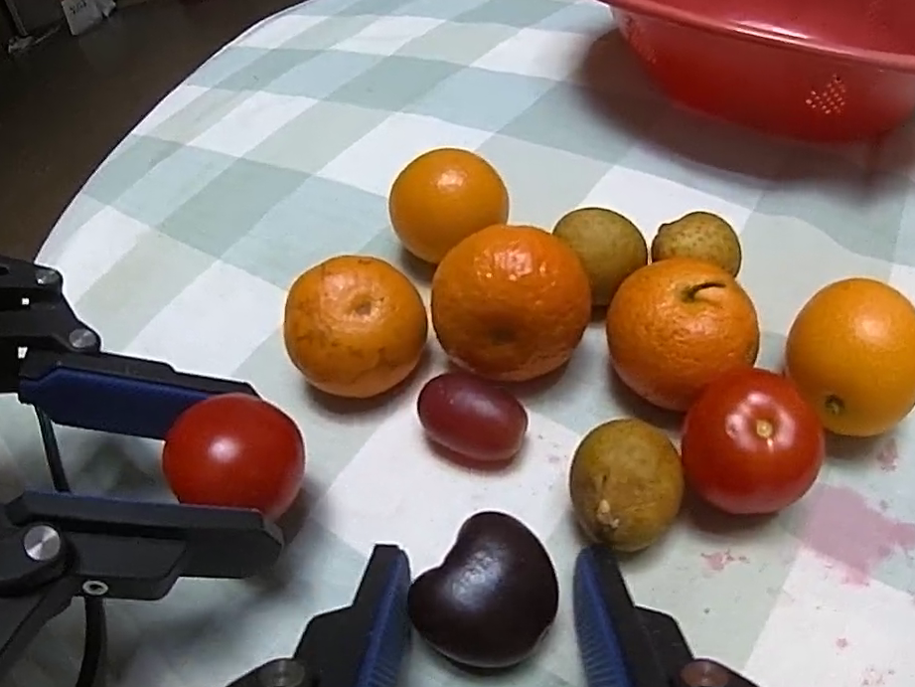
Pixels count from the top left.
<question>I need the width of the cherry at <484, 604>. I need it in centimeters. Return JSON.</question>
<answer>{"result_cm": 2.9}</answer>
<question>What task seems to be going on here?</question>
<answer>You seem to be picking up fruit from the table, perhaps to sort it or put it in the red basket.</answer>
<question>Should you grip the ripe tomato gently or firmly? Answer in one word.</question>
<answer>Gently</answer>
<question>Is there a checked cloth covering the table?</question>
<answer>Yes, there is.</answer>
